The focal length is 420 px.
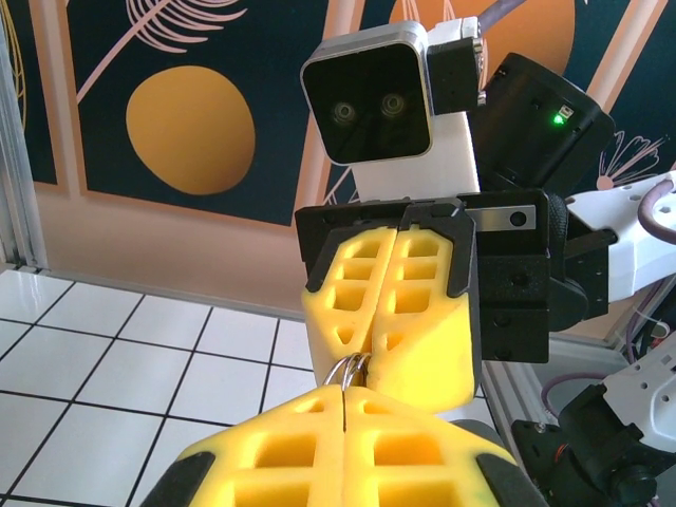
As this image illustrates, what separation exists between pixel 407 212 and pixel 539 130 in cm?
10.2

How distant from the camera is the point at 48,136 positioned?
1.897ft

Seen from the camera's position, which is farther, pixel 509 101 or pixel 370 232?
pixel 509 101

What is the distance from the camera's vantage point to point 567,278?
0.786ft

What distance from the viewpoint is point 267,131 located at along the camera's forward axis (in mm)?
575

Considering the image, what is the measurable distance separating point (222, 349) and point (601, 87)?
60.4cm

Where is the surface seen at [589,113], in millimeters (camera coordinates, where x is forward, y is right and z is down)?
(204, 125, -70)

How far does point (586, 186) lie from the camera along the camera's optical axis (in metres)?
0.608

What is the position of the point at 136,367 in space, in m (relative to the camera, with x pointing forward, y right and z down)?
(0.502, -0.241, 0.134)

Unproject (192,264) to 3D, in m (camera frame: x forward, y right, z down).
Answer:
(0.684, -0.235, 0.014)

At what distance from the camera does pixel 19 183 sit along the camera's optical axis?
0.599 metres

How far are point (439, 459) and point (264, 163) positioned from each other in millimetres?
570

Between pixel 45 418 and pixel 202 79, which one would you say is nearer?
pixel 45 418

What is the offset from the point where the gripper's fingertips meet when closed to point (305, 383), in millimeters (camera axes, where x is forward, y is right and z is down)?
(442, -40, 130)

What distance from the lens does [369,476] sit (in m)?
0.059

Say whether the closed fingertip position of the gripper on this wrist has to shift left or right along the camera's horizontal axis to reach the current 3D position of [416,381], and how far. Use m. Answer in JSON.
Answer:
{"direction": "right", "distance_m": 0.020}

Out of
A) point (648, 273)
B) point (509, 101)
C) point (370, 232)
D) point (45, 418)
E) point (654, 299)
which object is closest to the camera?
point (370, 232)

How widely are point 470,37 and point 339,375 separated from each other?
0.118 metres

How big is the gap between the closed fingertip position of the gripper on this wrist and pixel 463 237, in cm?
7.1

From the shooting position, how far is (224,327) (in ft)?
1.937

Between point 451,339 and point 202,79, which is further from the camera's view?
point 202,79

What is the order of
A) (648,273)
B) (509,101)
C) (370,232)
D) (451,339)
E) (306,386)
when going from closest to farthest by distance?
1. (451,339)
2. (370,232)
3. (509,101)
4. (648,273)
5. (306,386)

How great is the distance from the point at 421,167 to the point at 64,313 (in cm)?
55.9

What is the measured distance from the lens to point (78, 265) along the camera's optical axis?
687mm

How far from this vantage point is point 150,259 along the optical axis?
0.679 metres

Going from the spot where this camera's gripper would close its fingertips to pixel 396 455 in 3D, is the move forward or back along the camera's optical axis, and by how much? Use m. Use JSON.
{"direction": "back", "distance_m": 0.020}

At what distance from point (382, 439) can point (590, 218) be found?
0.846 ft
